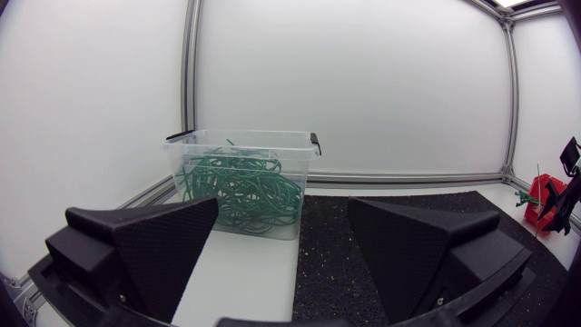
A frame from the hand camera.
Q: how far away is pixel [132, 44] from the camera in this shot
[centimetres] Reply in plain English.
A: Looking through the camera, pixel [132, 44] is about 34.1 centimetres away.
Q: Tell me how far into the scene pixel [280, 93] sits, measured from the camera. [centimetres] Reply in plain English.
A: Pixel [280, 93] has a depth from the camera of 60.3 centimetres.
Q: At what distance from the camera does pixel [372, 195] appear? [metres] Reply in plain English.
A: The depth of pixel [372, 195] is 0.525 metres.
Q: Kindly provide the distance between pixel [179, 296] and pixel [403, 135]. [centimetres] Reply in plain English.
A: A straight line from pixel [179, 296] to pixel [403, 135] would be 68.5 centimetres long.
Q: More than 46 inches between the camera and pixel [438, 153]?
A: No.
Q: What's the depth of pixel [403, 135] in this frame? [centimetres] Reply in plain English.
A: From where the picture was taken, pixel [403, 135] is about 58.2 centimetres away.
